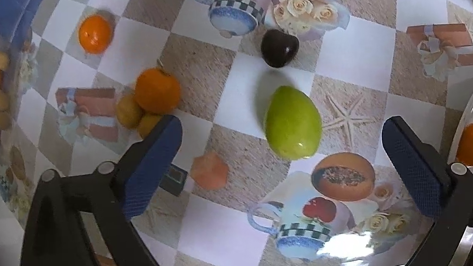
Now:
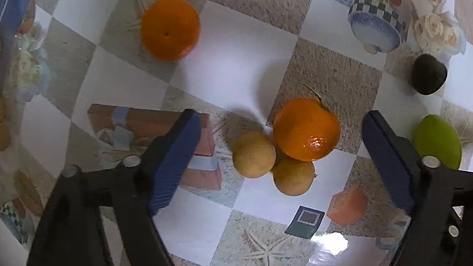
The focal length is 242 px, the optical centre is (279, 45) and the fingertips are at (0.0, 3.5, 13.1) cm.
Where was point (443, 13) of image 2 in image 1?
out of view
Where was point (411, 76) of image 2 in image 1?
[262, 52]
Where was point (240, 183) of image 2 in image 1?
[128, 137]
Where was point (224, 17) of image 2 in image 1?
[128, 25]
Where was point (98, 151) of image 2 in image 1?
[58, 119]
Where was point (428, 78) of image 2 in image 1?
[270, 50]
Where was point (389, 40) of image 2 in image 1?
[245, 25]
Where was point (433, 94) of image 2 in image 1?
[289, 66]
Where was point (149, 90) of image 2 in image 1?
[87, 76]
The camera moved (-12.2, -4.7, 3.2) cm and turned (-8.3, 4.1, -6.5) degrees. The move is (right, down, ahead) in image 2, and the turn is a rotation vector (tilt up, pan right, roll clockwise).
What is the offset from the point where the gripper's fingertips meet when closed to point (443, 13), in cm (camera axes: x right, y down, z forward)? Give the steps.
In image 1: out of view, so can't triangulate
Depth ≈ 18.0 cm
Right of the camera ≈ 14.7 cm
Down from the camera ≈ -2.9 cm
From the fingertips = (right, down, depth) - fingertips = (14.7, -2.9, 18.0) - (0.0, 3.5, 13.1) = (14.7, -6.4, 4.9) cm
Between the fingers? no
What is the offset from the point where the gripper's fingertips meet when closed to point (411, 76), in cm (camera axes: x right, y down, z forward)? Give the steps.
In image 1: (262, 52)
Lens distortion: too large to triangulate
Depth ≈ 15.5 cm
Right of the camera ≈ 9.5 cm
Down from the camera ≈ 2.2 cm
From the fingertips = (right, down, depth) - fingertips = (9.5, 2.2, 15.5) - (0.0, 3.5, 13.1) = (9.5, -1.3, 2.4) cm
Between the fingers? no
